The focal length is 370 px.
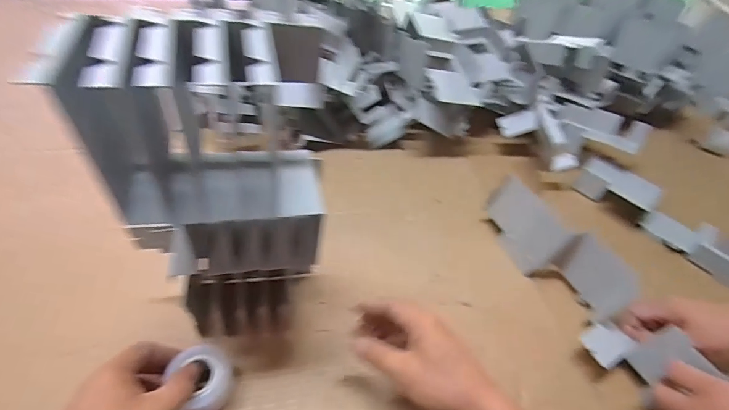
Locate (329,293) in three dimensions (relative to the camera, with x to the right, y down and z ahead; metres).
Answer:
(-0.044, 0.109, 0.463)

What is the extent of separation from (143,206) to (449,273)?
368 millimetres

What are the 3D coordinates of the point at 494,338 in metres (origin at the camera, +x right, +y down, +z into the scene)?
(0.153, 0.157, 0.443)

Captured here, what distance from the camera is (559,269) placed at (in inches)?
19.81

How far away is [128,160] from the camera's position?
22.6 centimetres

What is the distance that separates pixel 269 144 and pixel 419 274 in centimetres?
31.9

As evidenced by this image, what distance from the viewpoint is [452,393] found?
1.043 ft

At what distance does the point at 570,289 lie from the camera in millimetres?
498

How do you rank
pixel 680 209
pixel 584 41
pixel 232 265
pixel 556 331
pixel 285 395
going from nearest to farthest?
pixel 232 265 → pixel 285 395 → pixel 556 331 → pixel 584 41 → pixel 680 209

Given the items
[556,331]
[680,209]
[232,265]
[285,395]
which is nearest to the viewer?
[232,265]

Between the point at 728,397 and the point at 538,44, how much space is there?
23.38 inches

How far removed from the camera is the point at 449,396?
1.043 ft

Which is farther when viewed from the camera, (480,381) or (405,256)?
(405,256)

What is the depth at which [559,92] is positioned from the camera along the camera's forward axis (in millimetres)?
665

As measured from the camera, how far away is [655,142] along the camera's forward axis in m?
0.840

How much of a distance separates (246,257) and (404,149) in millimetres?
398

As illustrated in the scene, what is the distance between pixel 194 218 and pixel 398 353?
0.698 feet

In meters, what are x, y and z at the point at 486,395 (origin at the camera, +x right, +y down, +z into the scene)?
(0.102, 0.159, 0.314)

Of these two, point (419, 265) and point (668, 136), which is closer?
point (419, 265)

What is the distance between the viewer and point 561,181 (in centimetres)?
64.6

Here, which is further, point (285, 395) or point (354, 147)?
point (354, 147)

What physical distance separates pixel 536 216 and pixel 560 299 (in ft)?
0.365

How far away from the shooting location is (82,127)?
0.197 meters
